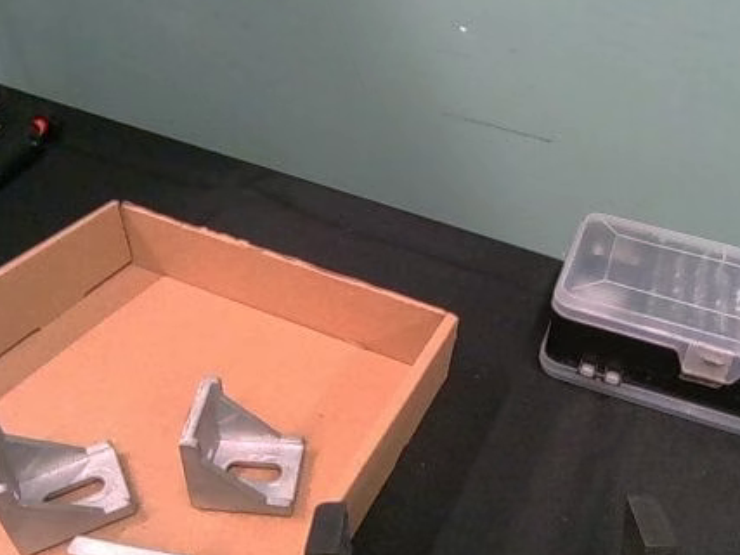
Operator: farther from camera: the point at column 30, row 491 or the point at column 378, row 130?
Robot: Probably the point at column 378, row 130.
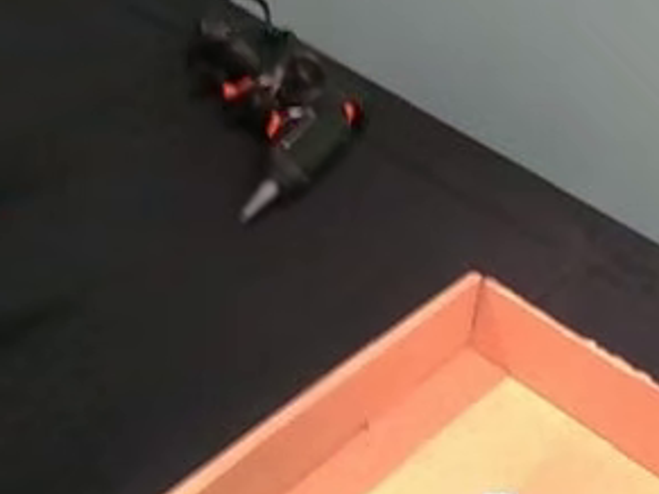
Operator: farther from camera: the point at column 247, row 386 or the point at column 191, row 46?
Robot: Probably the point at column 191, row 46.
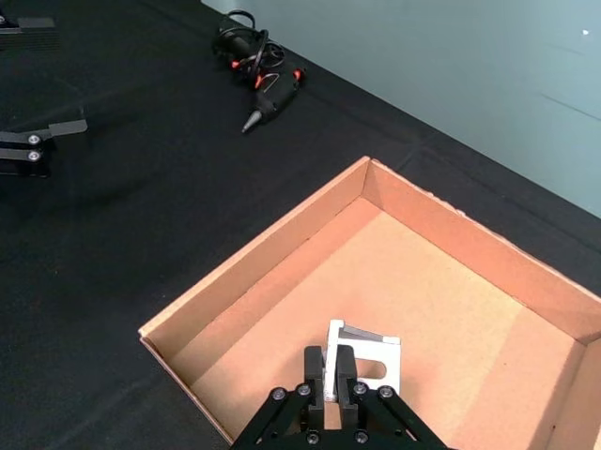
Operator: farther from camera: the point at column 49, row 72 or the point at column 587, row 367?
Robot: Probably the point at column 49, row 72.
